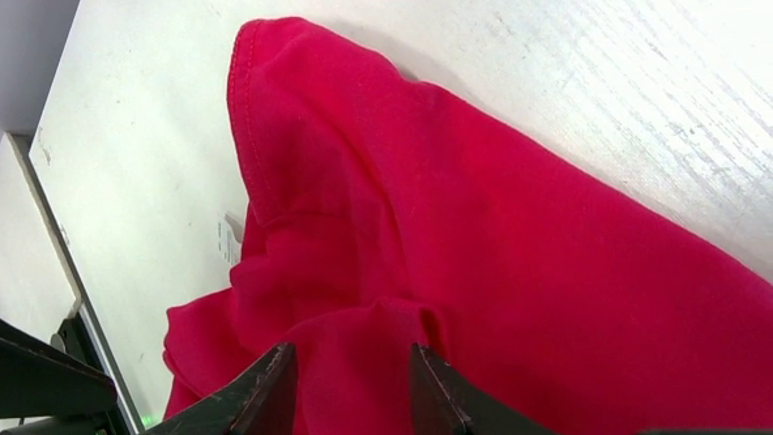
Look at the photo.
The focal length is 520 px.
Is the crimson cloth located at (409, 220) less than 4 cm away from the gripper tips or not?
Answer:
no
